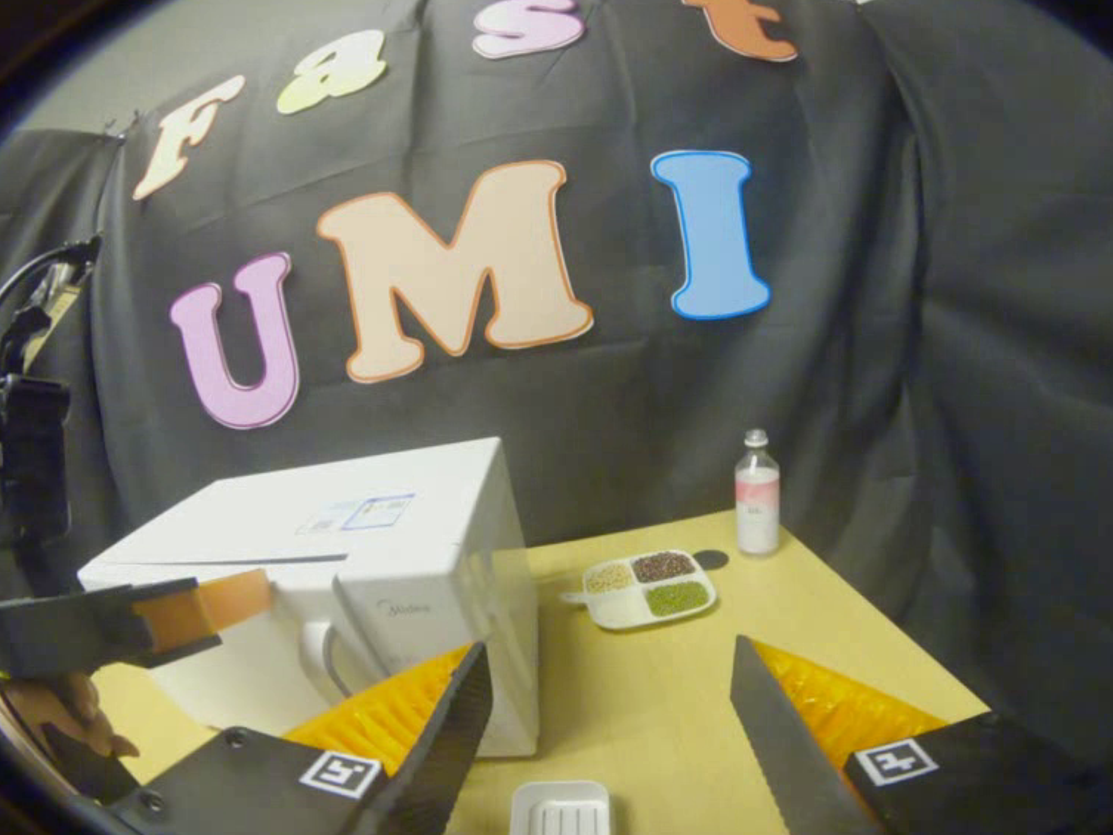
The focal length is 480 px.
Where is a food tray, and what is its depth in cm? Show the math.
Position in the image: (651, 587)
Opposite edges: (581, 602), (707, 577)
Size in pixels = √((707 - 581)² + (602 - 577)²) = 128 px
Real size ≈ 16.2 cm
Distance = focal length · real size / size in pixels = 480 · 16.2 / 128 = 60.8 cm
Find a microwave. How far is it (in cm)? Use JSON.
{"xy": [382, 535], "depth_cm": 29.8}
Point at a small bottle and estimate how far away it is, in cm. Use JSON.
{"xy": [756, 473], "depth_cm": 58.2}
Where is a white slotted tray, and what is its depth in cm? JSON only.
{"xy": [572, 813], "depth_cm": 26.5}
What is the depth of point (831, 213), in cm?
59.1
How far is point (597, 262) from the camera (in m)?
0.60
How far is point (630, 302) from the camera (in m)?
0.63
